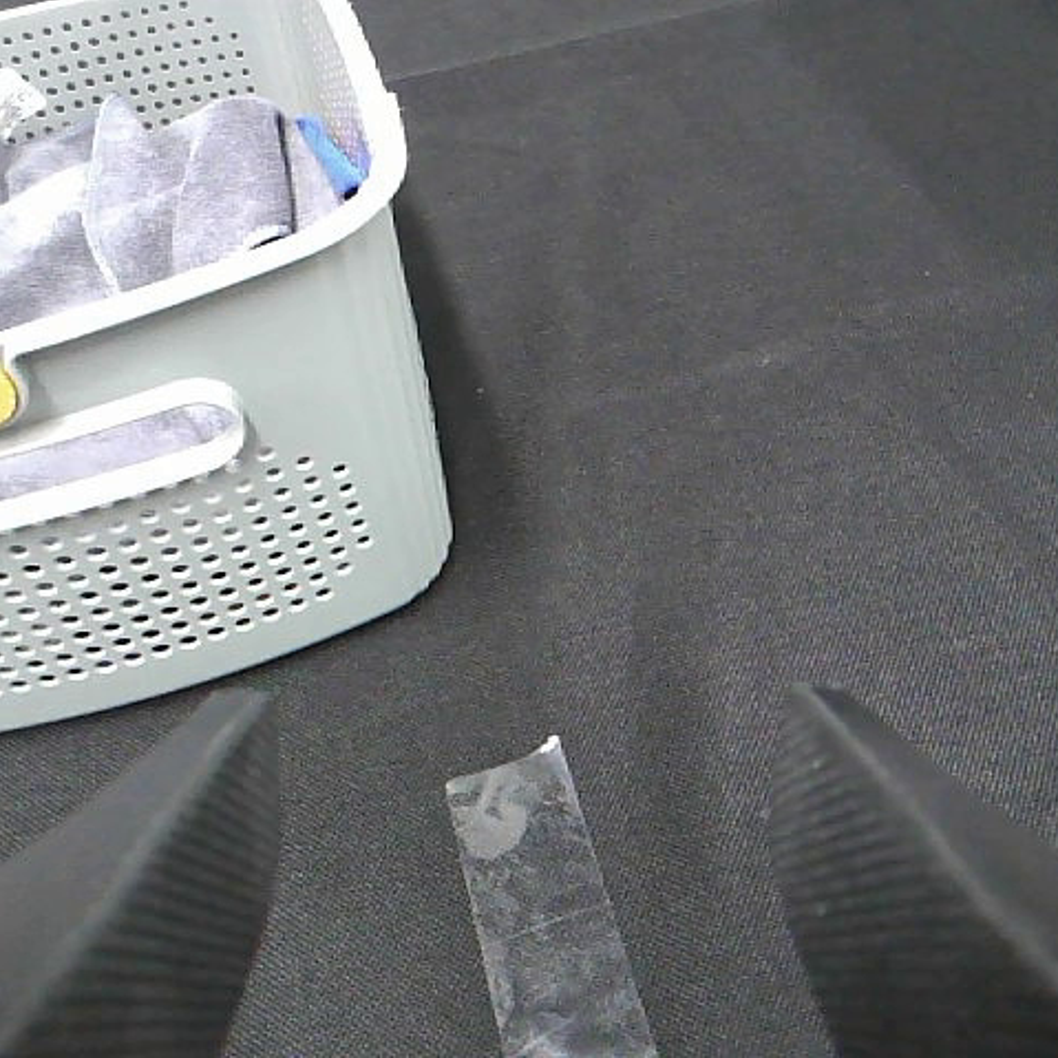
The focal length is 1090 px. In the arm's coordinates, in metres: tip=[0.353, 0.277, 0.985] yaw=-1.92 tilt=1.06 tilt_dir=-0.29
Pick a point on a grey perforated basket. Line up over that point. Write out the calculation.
Grey perforated basket: pixel (197, 573)
Going straight down, the gripper lands: below the image
Offset right in the image ≈ -0.128 m
Offset up in the image ≈ 0.165 m
Image right, in the arm's axes = (cos(yaw), sin(yaw)) = (cos(-1.92), sin(-1.92)) = (-0.342, -0.940)
Image up, in the arm's axes = (-sin(yaw), cos(yaw)) = (0.940, -0.342)
Move = offset right × image right + offset up × image up = -0.128 × (-0.342, -0.940) + 0.165 × (0.940, -0.342) = (0.199, 0.064) m
New position = tip + move = (0.353, 0.277) + (0.199, 0.064) = (0.552, 0.341) m
Distance to move = √(0.199² + 0.064²) = 0.209 m
Lined up before moving (within 0.02 m)? 0.209 ≥ 0.02, so no
